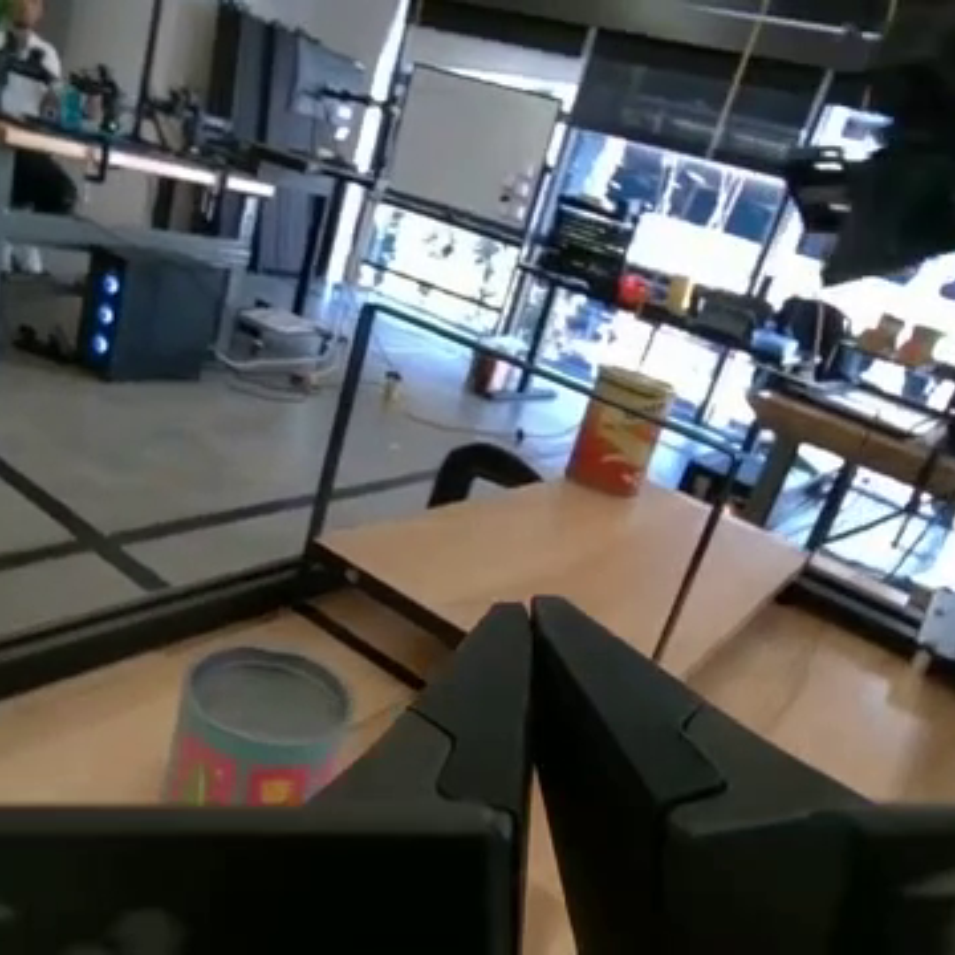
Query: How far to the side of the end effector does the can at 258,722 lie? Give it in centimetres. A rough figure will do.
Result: Probably 8 centimetres to the left.
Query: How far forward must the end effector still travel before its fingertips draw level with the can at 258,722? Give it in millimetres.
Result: Around 172 millimetres to go.
